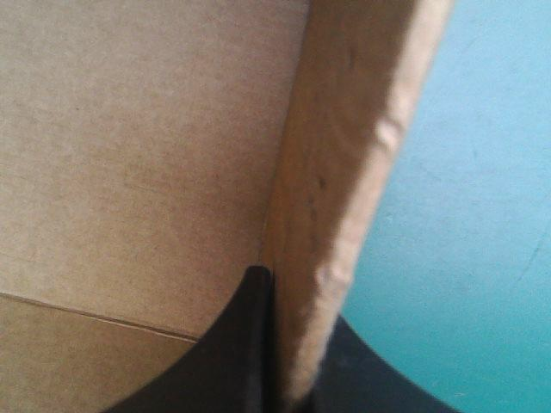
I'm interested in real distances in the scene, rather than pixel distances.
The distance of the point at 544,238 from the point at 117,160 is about 7.3 inches.
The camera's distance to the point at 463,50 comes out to 6.8 inches.
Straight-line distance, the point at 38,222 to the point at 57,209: 0.4 inches.
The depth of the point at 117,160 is 7.1 inches.
